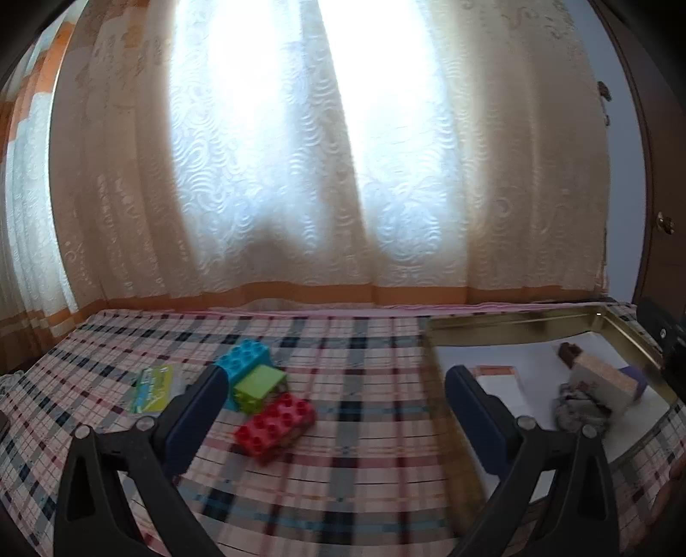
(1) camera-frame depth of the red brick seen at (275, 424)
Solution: about 176 mm
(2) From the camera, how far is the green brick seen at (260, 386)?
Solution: about 204 mm
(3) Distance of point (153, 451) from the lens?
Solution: about 49 mm
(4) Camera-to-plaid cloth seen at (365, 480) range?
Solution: about 148 mm
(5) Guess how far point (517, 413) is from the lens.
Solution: about 130 mm
